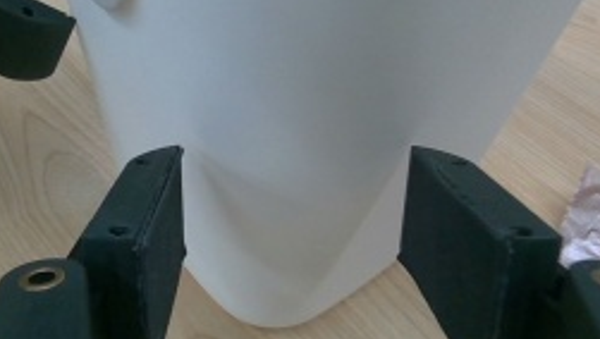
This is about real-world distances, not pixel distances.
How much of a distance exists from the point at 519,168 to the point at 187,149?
0.161 metres

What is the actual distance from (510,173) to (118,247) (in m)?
0.193

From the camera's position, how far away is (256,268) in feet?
0.482

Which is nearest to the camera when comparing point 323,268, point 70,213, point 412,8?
point 412,8

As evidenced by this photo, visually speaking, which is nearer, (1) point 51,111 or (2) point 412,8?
(2) point 412,8

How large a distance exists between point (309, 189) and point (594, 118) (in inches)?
7.29

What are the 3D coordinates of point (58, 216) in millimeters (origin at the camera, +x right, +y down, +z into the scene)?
(-91, 18, 187)

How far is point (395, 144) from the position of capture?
110 mm

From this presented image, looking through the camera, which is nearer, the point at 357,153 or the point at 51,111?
the point at 357,153

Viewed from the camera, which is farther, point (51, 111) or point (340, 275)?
point (51, 111)

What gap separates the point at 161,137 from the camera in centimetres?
12.4

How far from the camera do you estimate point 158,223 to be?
0.249 feet

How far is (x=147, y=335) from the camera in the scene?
7.0cm

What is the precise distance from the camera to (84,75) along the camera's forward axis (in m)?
0.238

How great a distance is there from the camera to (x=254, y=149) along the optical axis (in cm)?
11.9

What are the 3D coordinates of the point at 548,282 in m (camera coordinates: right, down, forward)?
(0.034, 0.016, 0.076)

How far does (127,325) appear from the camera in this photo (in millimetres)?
69

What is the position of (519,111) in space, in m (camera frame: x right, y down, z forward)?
(0.101, -0.027, 0.250)

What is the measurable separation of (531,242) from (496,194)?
0.047 ft

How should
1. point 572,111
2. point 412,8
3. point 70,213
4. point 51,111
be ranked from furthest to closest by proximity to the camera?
1. point 572,111
2. point 51,111
3. point 70,213
4. point 412,8

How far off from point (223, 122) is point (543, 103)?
0.191 meters

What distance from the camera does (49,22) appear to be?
130mm
